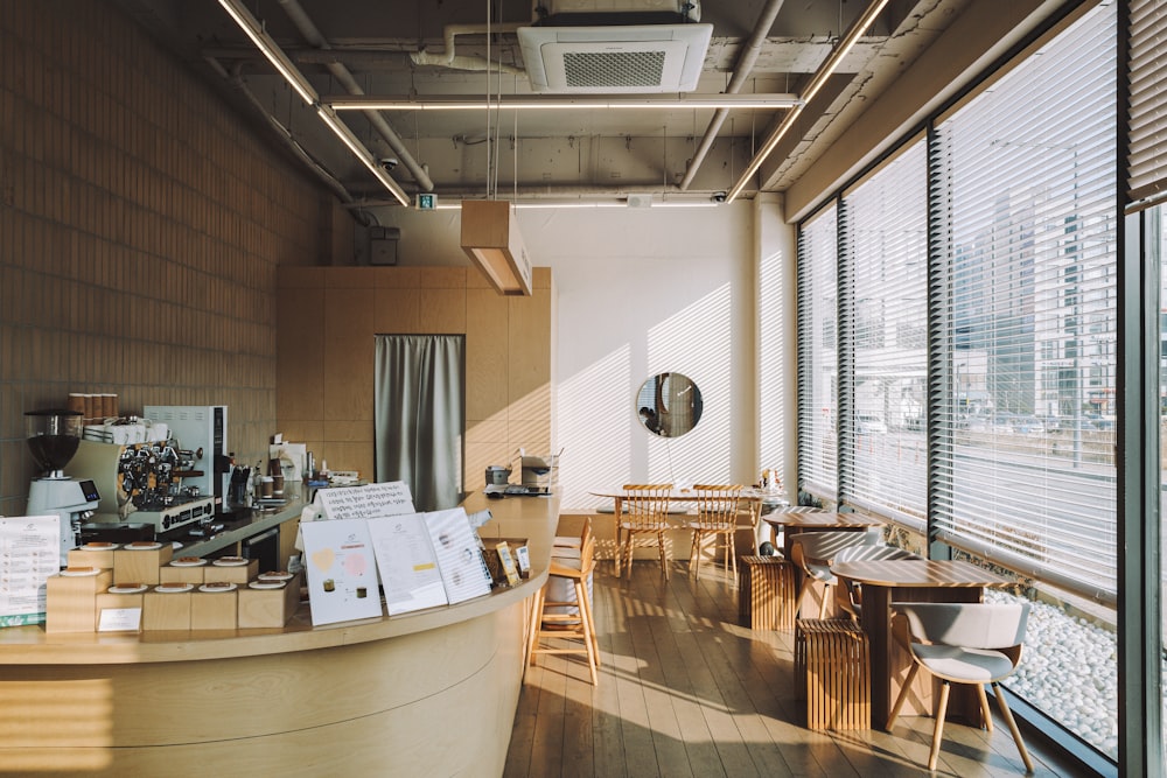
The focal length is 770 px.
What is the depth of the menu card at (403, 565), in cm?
285.7
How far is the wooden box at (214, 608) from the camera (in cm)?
254.1
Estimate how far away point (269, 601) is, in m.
2.572
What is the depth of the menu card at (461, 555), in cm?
303.9
